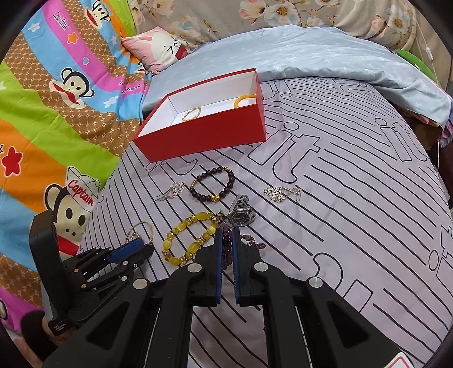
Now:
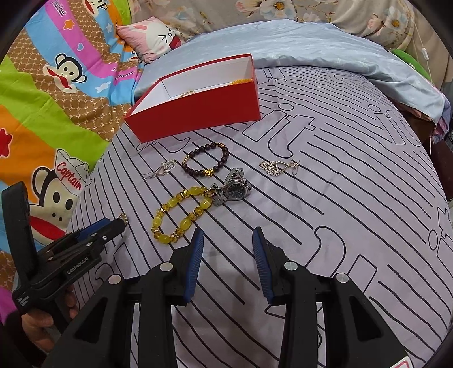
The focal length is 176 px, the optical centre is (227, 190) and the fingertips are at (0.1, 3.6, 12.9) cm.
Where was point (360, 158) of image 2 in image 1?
[363, 180]
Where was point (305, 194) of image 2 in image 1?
[307, 221]
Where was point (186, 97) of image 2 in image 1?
[192, 121]
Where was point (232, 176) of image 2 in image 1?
[238, 203]
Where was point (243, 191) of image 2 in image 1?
[247, 218]
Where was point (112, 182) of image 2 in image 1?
[123, 201]
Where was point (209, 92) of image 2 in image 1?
[214, 116]
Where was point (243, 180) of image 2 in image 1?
[248, 208]
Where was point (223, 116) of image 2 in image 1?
[229, 138]
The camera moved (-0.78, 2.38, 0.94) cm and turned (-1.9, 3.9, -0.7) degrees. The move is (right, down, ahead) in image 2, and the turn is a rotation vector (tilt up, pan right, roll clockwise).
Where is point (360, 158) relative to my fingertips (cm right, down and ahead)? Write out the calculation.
Same point in image 1: (363, 180)
Lens distortion: too large to triangulate
Depth by eye ≈ 16.9 cm
Right of the camera ≈ 16.4 cm
Down from the camera ≈ -4.0 cm
From the fingertips = (right, down, depth) - fingertips = (16.4, -4.0, 16.9) - (0.1, 3.6, 12.9) = (16.3, -7.6, 4.0) cm
Between the fingers? no
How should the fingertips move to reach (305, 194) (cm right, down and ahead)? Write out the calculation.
Same point in image 1: (307, 221)
Lens distortion: too large to triangulate
Depth by eye ≈ 16.9 cm
Right of the camera ≈ 8.1 cm
Down from the camera ≈ 0.4 cm
From the fingertips = (right, down, depth) - fingertips = (8.1, 0.4, 16.9) - (0.1, 3.6, 12.9) = (8.0, -3.2, 4.0) cm
Between the fingers? no
